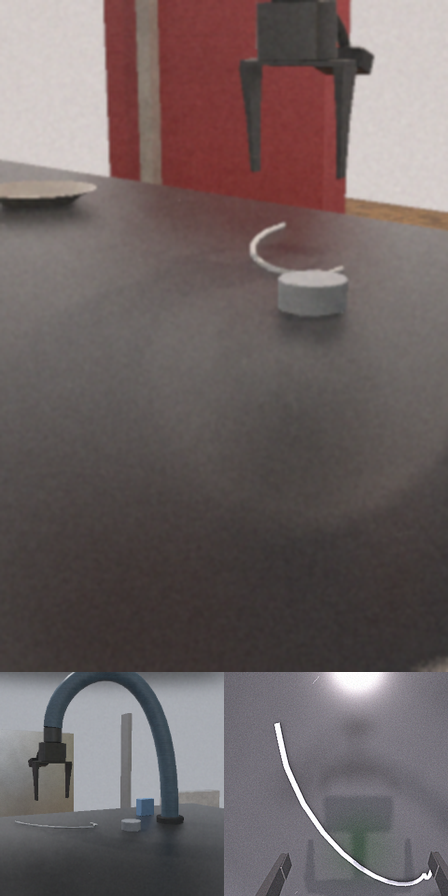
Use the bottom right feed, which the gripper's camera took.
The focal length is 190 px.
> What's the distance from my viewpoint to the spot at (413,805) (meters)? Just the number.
0.188
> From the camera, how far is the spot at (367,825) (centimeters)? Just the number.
20.1
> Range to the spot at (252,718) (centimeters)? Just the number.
18.0
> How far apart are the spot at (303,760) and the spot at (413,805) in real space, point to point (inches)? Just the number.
5.0
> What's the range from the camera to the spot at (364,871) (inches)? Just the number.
8.5
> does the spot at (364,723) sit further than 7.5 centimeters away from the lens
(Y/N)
Y
